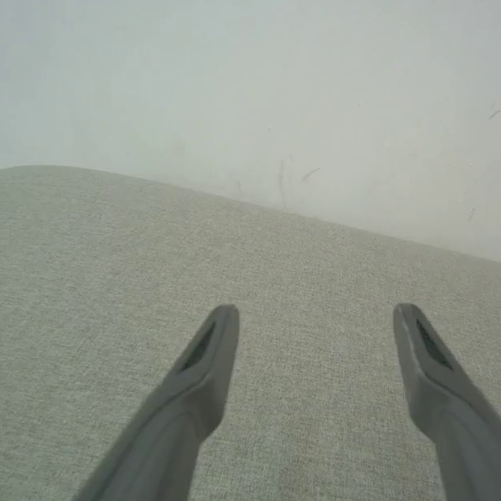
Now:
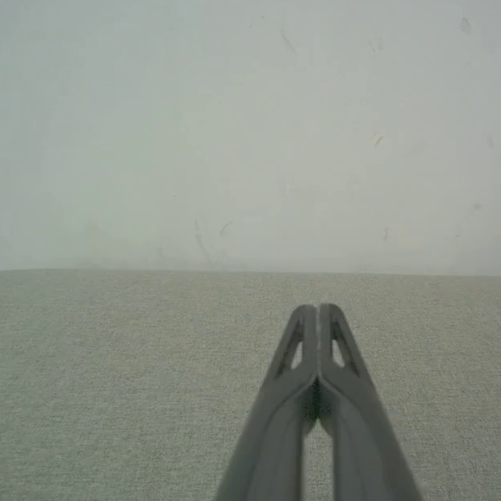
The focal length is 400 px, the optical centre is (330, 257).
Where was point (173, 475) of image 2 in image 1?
[287, 406]
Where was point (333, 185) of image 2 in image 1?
[431, 152]
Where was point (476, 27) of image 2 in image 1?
out of view
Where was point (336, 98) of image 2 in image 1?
[463, 60]
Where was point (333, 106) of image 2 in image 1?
[457, 67]
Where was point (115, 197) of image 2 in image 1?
[207, 119]
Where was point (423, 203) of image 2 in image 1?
out of view
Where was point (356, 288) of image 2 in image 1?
[450, 261]
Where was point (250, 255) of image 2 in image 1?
[326, 208]
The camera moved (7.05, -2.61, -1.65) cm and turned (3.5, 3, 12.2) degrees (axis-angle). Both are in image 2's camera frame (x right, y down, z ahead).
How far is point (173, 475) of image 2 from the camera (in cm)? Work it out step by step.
Same point in image 1: (287, 406)
Lens distortion: small
Corrected for the turn = (287, 406) rotated by (-3.5, -3, -12.2) degrees = (301, 443)
Disparity in x = 301 - 173 = 128 px
Pixels from centre = 301 - 330 = -29 px
Depth = (focal length * move right - pixels from centre * move ahead) / disparity = (400 * 7.05 - (-29) * (-1.65)) / 128 = (2820 - 47.85) / 128 = 2772.15 / 128 = 21.7 cm
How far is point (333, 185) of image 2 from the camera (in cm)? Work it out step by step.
Same point in image 1: (431, 152)
Lens distortion: small
Corrected for the turn = (431, 152) rotated by (-3.5, -3, -12.2) degrees = (387, 162)
Disparity in x = 387 - 333 = 54 px
Pixels from centre = 387 - 330 = 57 px
Depth = (focal length * move right - pixels from centre * move ahead) / disparity = (400 * 7.05 - 57 * (-1.65)) / 54 = (2820 - (-94.05)) / 54 = 2914.05 / 54 = 54.0 cm
